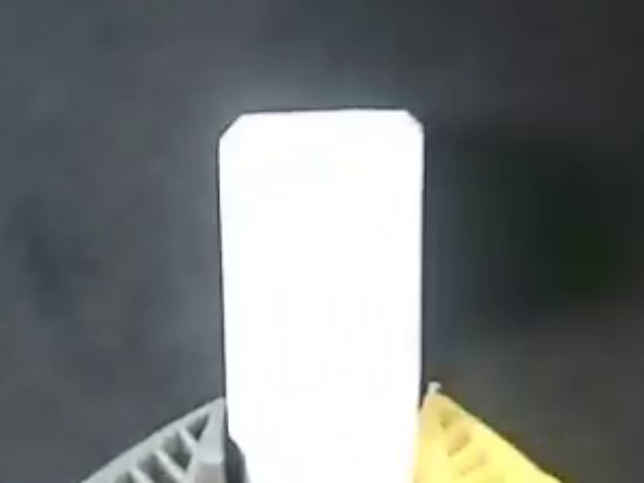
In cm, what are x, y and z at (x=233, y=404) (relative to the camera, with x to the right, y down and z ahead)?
(-1.1, 1.9, 11.6)

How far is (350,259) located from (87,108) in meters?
0.057

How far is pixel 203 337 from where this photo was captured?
0.493ft

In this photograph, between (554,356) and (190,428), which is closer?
(190,428)

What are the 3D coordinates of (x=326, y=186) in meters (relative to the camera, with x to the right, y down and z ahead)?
(0.000, -0.006, 0.109)

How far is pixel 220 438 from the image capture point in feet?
0.375

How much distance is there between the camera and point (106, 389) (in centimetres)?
15.5

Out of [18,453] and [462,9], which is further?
[18,453]

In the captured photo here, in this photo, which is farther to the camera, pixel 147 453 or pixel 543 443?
pixel 543 443

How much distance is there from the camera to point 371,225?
0.109 m

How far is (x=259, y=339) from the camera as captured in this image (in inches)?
4.40

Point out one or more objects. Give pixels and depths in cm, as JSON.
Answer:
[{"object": "white block", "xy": [324, 315], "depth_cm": 11.1}]

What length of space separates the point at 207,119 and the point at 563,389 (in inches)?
2.55

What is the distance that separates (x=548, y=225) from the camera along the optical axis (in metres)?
0.138

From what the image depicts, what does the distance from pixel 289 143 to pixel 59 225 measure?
5.7 cm

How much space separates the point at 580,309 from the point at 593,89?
0.100 feet

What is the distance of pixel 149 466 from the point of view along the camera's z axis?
0.362 ft

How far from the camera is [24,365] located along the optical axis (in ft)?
0.514
